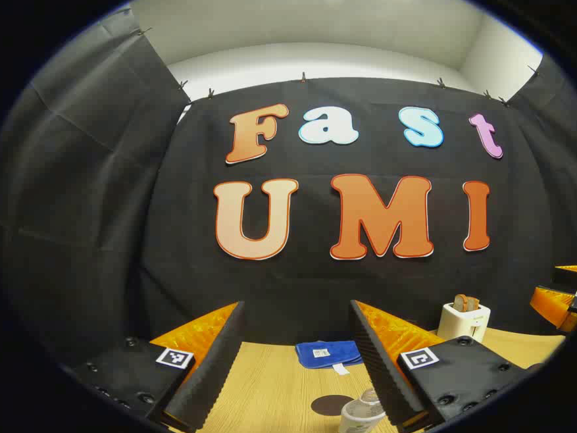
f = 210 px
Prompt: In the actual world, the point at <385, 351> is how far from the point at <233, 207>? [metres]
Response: 0.736 m

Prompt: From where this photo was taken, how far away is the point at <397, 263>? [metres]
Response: 0.600 m

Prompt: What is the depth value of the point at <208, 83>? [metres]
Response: 1.269 m

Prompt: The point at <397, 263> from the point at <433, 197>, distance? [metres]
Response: 0.295 m

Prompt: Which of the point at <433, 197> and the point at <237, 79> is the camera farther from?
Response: the point at <237, 79>

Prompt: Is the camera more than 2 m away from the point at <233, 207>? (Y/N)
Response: N

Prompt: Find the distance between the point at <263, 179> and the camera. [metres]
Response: 0.779 m

